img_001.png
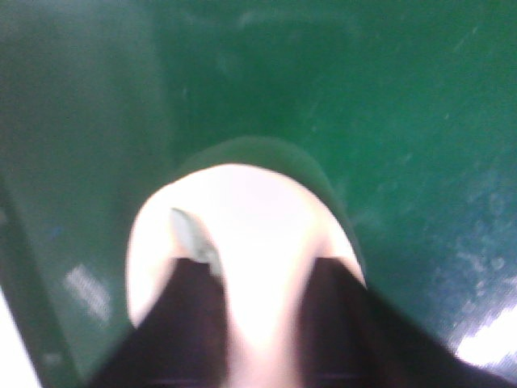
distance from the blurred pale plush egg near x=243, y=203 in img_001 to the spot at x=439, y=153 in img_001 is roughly 6.7 cm
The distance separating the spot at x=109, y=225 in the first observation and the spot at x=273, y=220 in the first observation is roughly 7.7 cm.
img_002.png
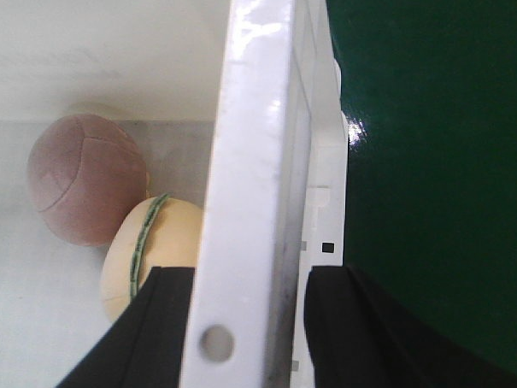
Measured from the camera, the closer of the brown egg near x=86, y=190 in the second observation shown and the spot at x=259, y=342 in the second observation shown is the spot at x=259, y=342 in the second observation shown.
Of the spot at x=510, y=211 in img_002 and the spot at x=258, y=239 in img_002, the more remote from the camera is the spot at x=510, y=211 in img_002.
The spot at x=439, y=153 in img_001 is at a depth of 13.4 cm.
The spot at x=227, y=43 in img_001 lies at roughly 13.2 cm from the camera.
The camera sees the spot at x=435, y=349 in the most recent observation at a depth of 7.4 cm.
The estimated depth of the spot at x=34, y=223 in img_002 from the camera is 35.7 cm.
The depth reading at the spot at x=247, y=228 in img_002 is 8.0 cm.
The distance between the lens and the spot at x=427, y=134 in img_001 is 13.2 cm.
